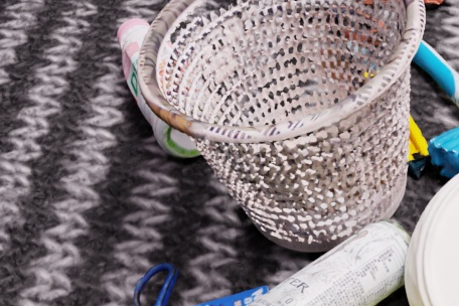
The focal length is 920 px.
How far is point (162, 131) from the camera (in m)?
0.911
